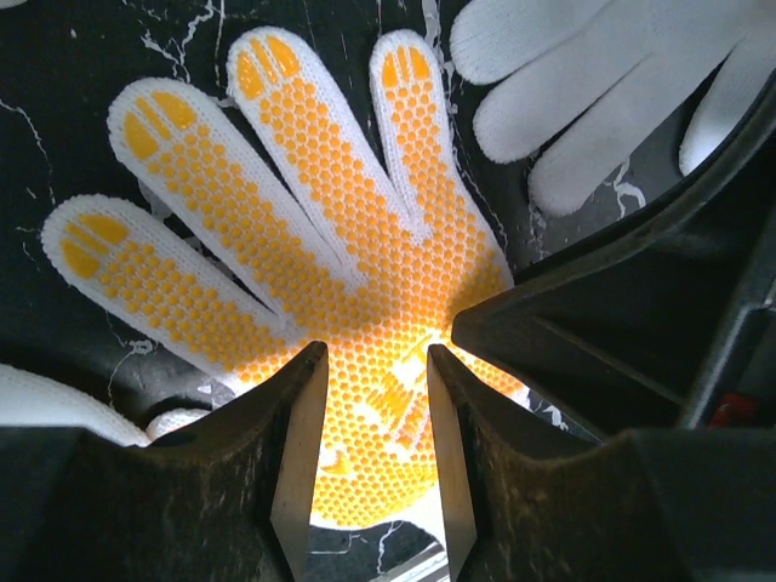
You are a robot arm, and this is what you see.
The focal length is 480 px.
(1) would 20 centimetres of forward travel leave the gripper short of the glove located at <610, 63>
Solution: No
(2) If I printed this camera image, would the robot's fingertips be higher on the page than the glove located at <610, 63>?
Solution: No
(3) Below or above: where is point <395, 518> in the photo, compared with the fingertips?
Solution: Below
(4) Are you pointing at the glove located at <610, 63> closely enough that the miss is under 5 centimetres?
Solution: No
